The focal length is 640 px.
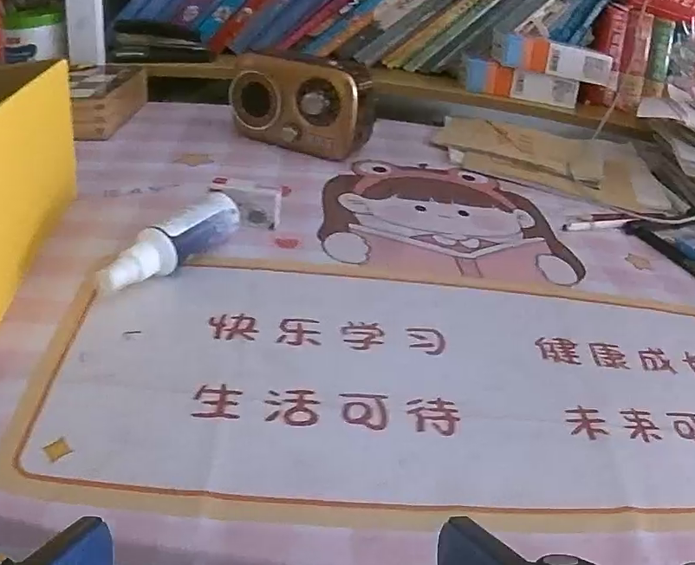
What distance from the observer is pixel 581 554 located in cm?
25.8

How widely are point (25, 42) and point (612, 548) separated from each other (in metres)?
0.849

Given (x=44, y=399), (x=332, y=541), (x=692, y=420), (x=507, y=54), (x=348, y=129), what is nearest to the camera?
(x=332, y=541)

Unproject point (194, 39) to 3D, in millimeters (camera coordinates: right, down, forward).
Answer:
(-182, -310, 760)

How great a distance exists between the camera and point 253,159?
0.589 metres

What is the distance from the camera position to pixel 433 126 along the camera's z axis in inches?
29.08

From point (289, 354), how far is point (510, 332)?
0.466 feet

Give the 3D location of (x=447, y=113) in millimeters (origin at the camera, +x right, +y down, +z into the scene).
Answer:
(126, -209, 780)

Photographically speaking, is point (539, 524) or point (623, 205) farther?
point (623, 205)

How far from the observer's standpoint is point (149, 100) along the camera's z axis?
75.7 cm

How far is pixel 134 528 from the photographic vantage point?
0.796 ft

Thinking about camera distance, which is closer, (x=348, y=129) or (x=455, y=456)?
(x=455, y=456)

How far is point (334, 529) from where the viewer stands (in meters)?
0.257

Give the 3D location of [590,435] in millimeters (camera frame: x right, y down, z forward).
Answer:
(132, 78, 325)

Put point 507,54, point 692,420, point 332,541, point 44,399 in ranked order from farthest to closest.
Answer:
point 507,54 → point 692,420 → point 44,399 → point 332,541

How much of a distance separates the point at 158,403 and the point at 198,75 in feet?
1.772

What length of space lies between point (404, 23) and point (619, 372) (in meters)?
0.554

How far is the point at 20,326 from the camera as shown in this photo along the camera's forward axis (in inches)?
13.50

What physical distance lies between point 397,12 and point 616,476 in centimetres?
63.9

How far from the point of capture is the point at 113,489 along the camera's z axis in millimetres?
257

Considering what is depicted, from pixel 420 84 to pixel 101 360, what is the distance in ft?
1.841

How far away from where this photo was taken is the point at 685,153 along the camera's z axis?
0.616 m
